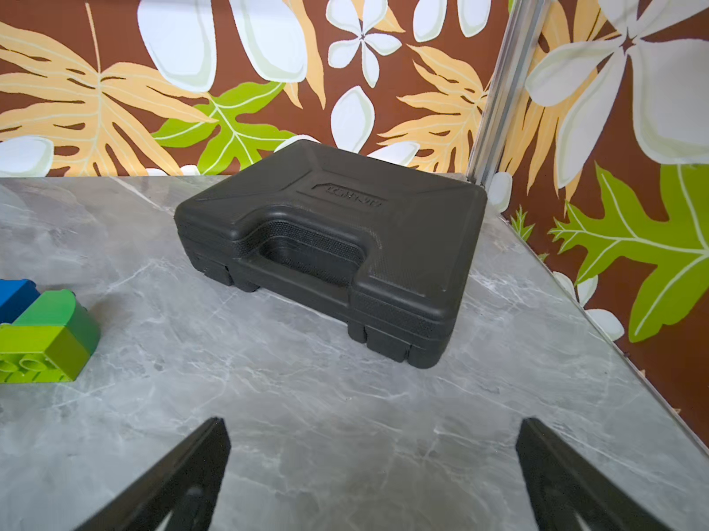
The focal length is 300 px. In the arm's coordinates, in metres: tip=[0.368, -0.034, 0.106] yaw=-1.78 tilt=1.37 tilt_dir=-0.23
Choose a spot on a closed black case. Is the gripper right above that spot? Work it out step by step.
Closed black case: pixel (339, 248)
Spot straight below the gripper: (360, 525)
Error right in the image ≈ -0.024 m
Error up in the image ≈ 0.145 m
Image right, in the arm's axes = (cos(yaw), sin(yaw)) = (cos(-1.78), sin(-1.78)) = (-0.208, -0.978)
Image up, in the arm's axes = (-sin(yaw), cos(yaw)) = (0.978, -0.208)
Move = error right * image right + error up * image up = -0.024 * (-0.208, -0.978) + 0.145 * (0.978, -0.208) = (0.147, -0.007) m
Goal = tip + move = (0.368, -0.034) + (0.147, -0.007) = (0.515, -0.041) m
Distance to move = sqrt(0.147^2 + (-0.007)^2) = 0.147 m
Lined up (within 0.02 m)? 0.147 >= 0.02, so no
